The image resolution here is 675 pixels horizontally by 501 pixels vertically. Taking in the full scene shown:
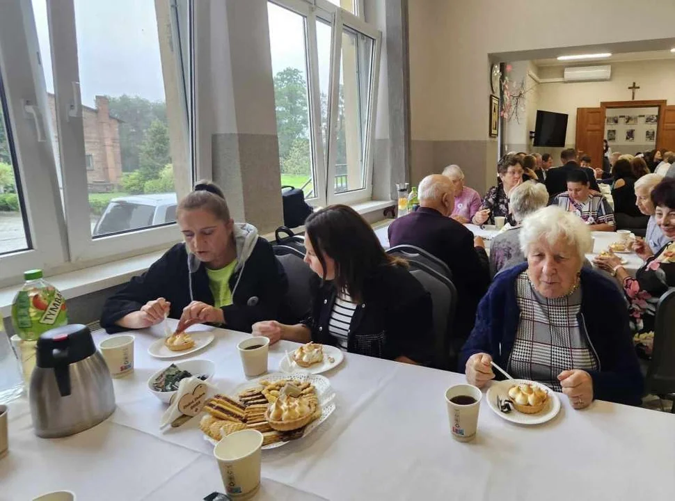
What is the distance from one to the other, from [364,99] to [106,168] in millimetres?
2990

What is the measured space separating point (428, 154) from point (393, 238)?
2.95m

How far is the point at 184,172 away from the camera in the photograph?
2.63 meters

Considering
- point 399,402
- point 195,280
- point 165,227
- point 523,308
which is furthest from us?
point 165,227

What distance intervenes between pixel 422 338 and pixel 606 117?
10.7 meters

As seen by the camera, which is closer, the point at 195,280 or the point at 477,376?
the point at 477,376

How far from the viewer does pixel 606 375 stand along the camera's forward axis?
3.99ft

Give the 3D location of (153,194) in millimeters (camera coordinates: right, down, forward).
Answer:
(-1000, -304, 2488)

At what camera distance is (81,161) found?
6.78ft

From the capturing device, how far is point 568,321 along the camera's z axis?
1347mm

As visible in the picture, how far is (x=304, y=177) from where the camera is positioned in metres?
3.80

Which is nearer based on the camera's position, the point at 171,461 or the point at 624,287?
the point at 171,461

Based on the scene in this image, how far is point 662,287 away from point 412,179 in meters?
3.06

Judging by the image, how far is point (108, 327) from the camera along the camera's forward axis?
1684 mm

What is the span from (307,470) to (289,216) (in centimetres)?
237

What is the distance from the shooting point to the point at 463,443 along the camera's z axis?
3.11ft

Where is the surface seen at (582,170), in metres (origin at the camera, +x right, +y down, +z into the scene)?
(1.98, -0.64, 3.70)

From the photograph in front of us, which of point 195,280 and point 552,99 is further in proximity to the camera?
point 552,99

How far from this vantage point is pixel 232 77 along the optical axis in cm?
256

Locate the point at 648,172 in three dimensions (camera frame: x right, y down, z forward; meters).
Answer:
(3.47, -0.87, 5.12)

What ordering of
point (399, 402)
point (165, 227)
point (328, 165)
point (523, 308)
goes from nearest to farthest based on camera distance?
point (399, 402) → point (523, 308) → point (165, 227) → point (328, 165)

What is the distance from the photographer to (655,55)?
8969mm

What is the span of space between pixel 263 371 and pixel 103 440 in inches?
16.6
